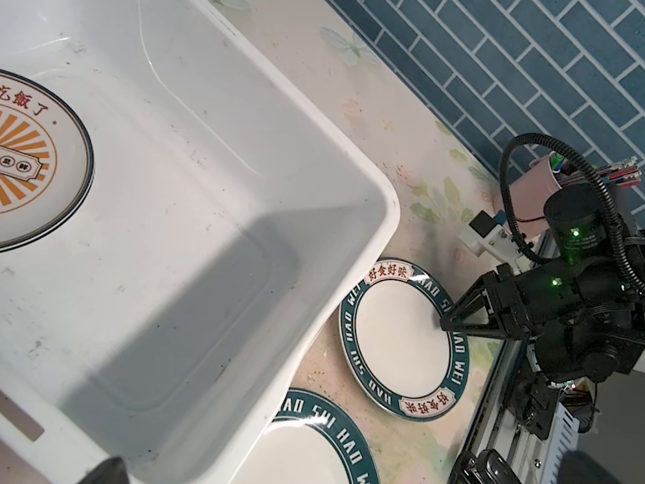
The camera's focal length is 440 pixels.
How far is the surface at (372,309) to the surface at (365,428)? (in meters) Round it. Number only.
0.12

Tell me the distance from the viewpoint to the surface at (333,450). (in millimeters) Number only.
422

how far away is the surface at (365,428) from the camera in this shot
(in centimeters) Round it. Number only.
46

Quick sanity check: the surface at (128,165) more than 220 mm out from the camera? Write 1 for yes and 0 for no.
1

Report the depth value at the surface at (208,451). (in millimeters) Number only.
272

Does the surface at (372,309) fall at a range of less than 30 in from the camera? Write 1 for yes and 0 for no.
1

